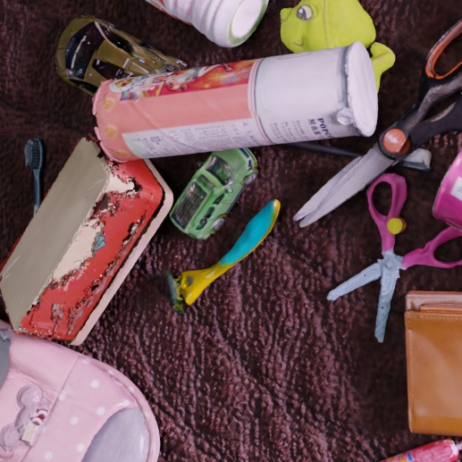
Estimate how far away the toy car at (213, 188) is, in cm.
69.5
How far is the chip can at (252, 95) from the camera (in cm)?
63.7
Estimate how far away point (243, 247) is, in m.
0.673
